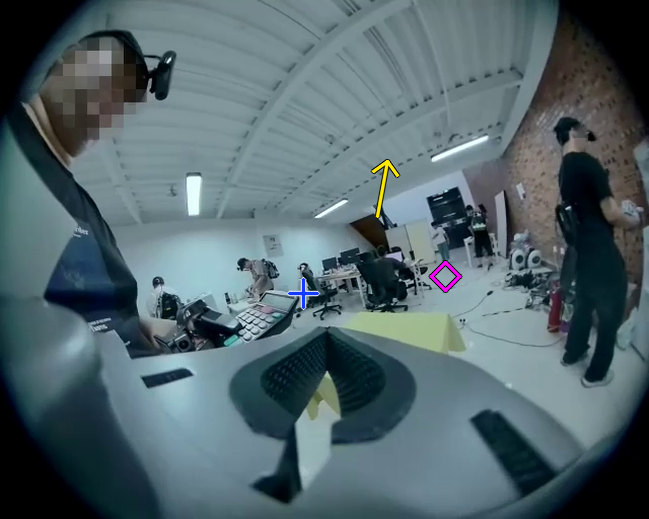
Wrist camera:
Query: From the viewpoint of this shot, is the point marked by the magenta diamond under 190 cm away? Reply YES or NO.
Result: NO
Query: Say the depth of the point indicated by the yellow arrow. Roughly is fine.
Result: 314 cm
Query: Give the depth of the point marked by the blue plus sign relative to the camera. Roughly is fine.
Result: 454 cm
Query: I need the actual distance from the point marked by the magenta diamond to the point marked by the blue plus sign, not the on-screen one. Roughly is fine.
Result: 412 cm
